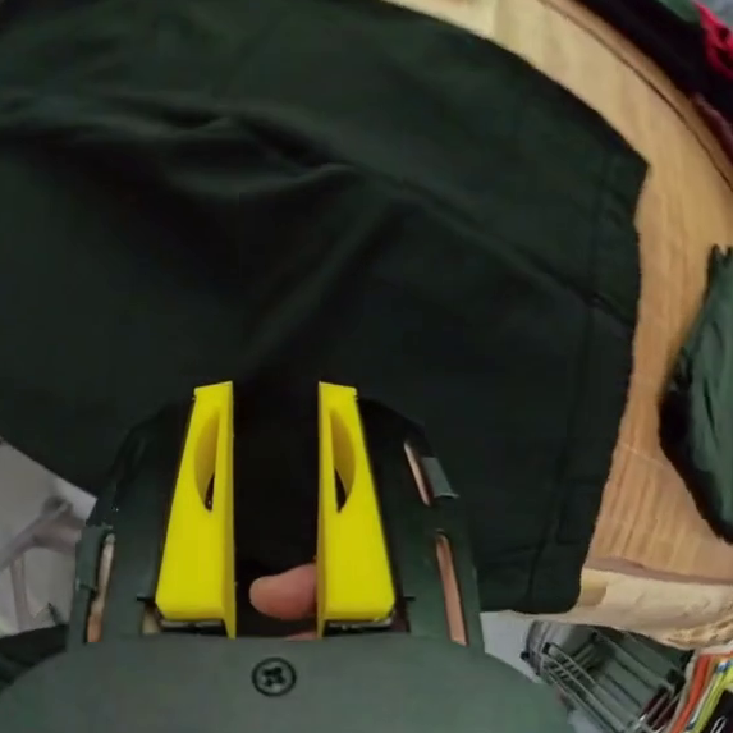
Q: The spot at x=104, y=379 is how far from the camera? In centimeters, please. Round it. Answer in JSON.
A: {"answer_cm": 19}
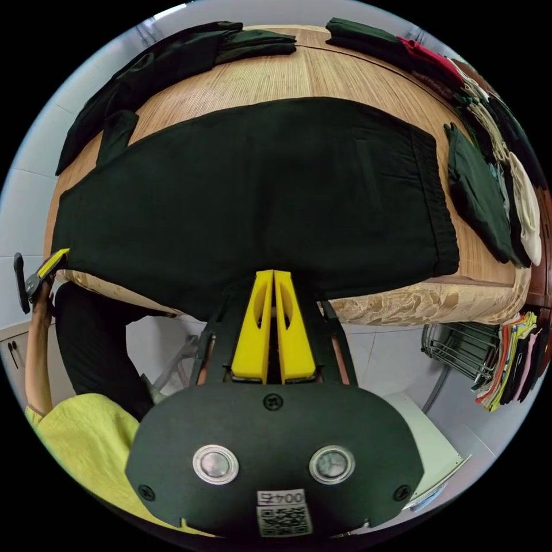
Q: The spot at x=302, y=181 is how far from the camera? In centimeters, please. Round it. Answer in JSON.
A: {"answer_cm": 19}
